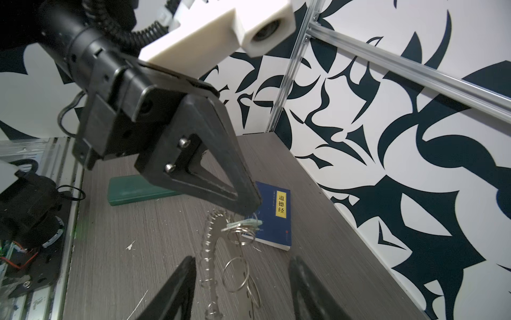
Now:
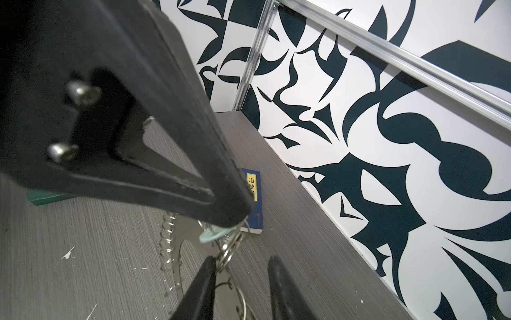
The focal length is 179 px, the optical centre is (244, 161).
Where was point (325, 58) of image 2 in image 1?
[357, 82]
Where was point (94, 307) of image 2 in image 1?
[145, 292]
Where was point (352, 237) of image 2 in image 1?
[393, 268]
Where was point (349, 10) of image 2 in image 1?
[380, 38]
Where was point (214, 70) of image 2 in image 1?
[250, 96]
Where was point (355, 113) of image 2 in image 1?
[391, 134]
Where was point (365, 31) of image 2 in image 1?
[398, 56]
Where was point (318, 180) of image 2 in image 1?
[352, 202]
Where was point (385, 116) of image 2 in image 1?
[425, 138]
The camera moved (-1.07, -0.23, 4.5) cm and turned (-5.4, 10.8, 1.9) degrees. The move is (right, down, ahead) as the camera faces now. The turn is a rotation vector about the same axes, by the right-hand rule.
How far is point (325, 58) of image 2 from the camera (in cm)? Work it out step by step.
Match in image 1: (357, 82)
Lens distortion: small, but non-square pixels can throw off triangulation
Estimated depth ~ 52.7 cm
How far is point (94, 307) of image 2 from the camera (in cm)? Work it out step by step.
Match in image 1: (145, 292)
Lens distortion: small, but non-square pixels can throw off triangulation
Estimated depth ~ 28.1 cm
